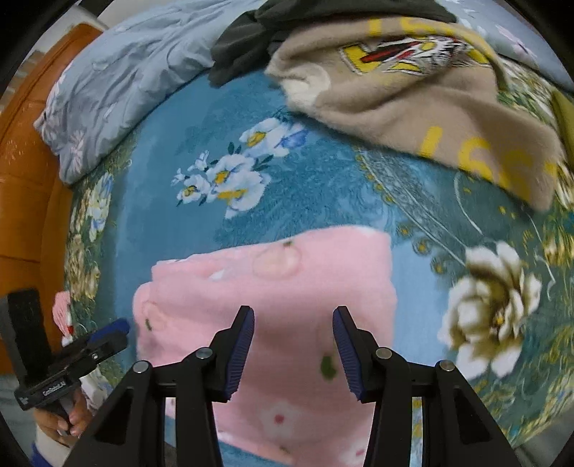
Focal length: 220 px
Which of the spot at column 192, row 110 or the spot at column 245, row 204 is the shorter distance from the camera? the spot at column 245, row 204
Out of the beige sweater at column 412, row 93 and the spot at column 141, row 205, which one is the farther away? the spot at column 141, row 205
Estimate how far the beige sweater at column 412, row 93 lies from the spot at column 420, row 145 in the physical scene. 6.8 cm
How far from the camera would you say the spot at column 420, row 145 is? 20.7 cm
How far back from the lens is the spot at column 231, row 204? 28.1 cm
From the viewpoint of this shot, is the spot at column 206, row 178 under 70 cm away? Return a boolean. true
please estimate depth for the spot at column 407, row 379 6.2 cm
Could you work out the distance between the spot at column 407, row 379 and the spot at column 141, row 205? 44.5 cm
